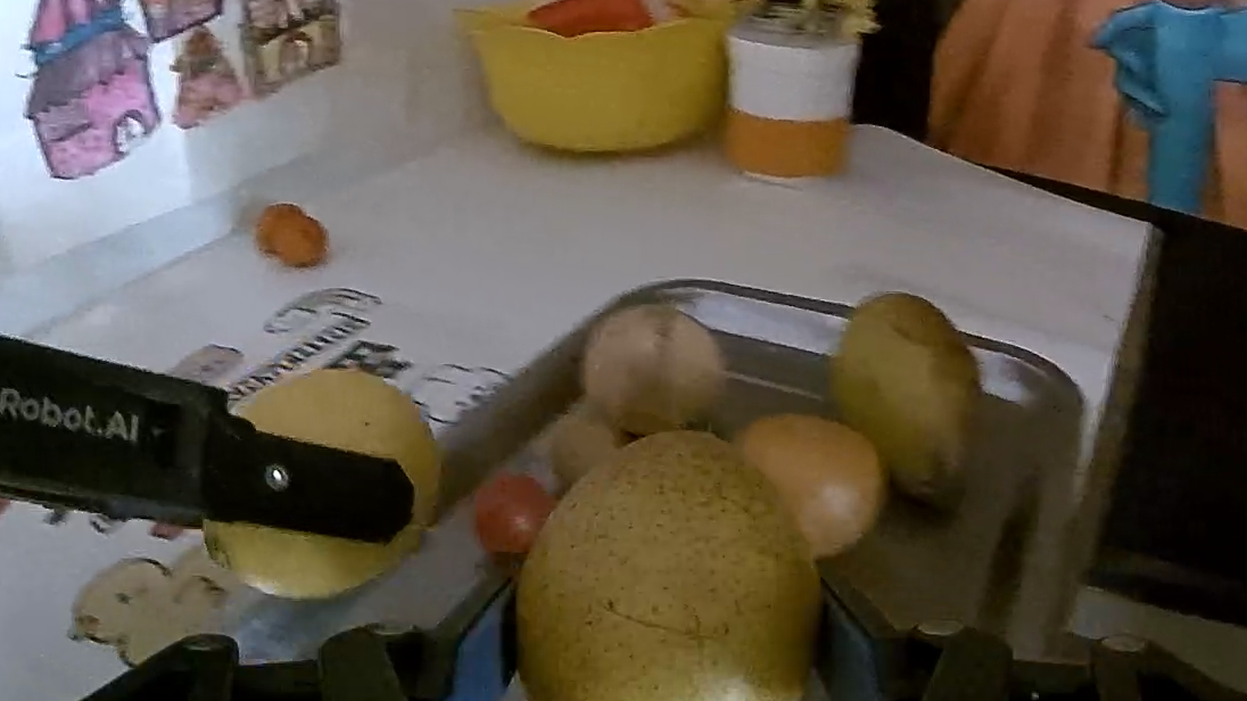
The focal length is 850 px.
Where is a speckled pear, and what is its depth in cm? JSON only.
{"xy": [666, 611], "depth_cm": 11.4}
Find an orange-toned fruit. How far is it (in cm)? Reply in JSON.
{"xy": [817, 480], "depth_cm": 23.5}
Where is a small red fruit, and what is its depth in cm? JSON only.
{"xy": [512, 511], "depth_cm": 25.1}
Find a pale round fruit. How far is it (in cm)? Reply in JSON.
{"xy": [654, 367], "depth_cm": 29.5}
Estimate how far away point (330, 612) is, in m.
0.234
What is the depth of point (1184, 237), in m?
0.769
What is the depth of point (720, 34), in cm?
53.1
